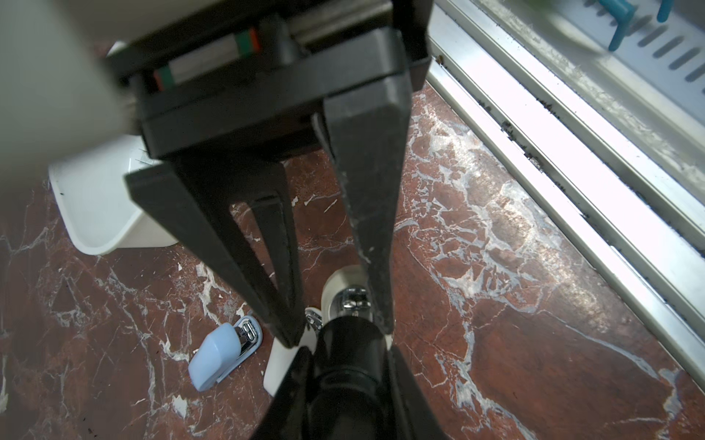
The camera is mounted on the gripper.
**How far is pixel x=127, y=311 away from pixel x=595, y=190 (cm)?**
roughly 42.9 centimetres

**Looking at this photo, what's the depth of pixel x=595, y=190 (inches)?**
About 6.2 inches from the camera.

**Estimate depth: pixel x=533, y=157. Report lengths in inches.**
The camera is 7.0 inches from pixel x=533, y=157.

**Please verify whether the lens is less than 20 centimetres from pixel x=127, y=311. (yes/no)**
No

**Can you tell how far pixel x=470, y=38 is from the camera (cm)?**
Depth: 20.1 centimetres.

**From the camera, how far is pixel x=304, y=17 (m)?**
0.059 metres from the camera.

